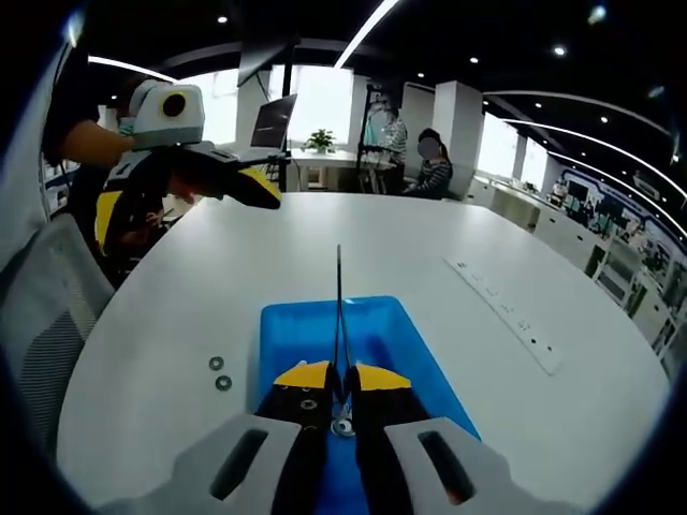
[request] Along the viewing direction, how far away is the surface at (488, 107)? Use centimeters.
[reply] 341.9 centimeters.
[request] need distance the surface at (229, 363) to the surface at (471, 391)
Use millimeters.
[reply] 233 millimeters.
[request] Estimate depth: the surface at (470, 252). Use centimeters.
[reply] 44.2 centimeters.
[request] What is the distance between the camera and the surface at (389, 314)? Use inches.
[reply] 8.1 inches.
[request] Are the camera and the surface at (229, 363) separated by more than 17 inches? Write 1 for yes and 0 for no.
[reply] 0
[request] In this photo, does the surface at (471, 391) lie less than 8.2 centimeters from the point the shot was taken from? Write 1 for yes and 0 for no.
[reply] 0
